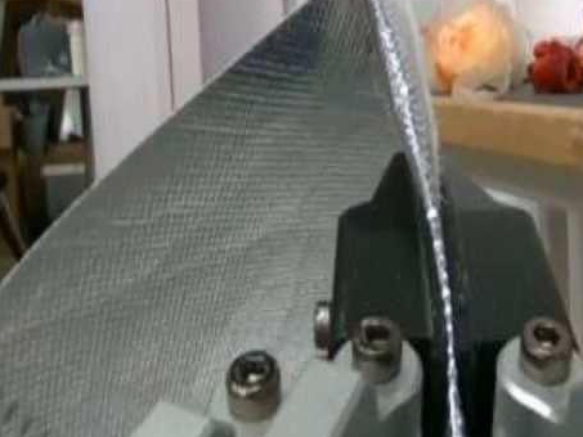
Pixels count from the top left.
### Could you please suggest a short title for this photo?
Gripper holding silvery textured material

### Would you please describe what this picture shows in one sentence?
A close-up view shows a robotic gripper with black fingers and metal bolts holding a silvery, textured sheet or bag, with a wood-edged surface holding orange and red items and some shelves in the background.

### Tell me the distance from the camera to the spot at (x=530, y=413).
approx. 8.6 cm

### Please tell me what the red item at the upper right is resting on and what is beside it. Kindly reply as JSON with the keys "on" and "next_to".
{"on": "a surface with a light wooden edge", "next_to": "an orange item in clear plastic"}

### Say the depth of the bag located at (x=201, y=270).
approx. 17.3 cm

